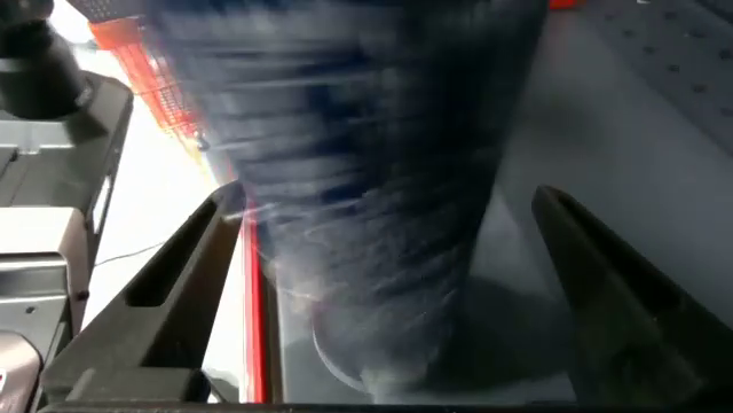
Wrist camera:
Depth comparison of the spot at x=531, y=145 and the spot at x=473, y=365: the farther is the spot at x=531, y=145.
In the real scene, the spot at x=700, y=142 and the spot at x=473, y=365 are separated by 228 mm, point to point.
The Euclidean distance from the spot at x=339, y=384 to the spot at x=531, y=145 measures 199 mm.
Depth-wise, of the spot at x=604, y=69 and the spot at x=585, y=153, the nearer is the spot at x=585, y=153.
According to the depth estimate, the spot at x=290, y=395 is 166 mm from the camera.
